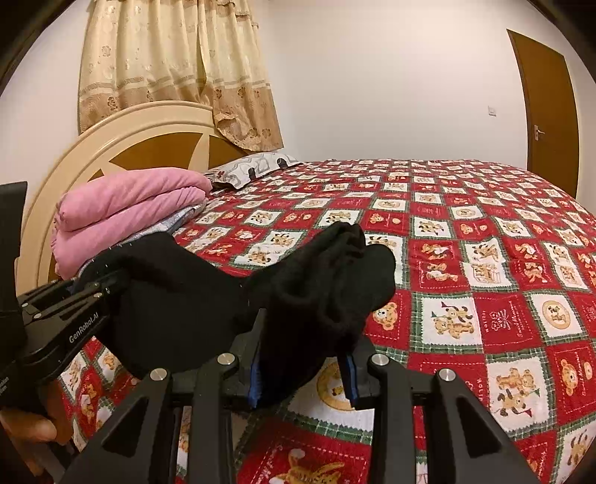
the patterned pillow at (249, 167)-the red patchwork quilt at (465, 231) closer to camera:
the red patchwork quilt
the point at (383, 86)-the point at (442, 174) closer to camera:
the point at (442, 174)
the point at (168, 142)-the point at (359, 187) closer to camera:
the point at (359, 187)
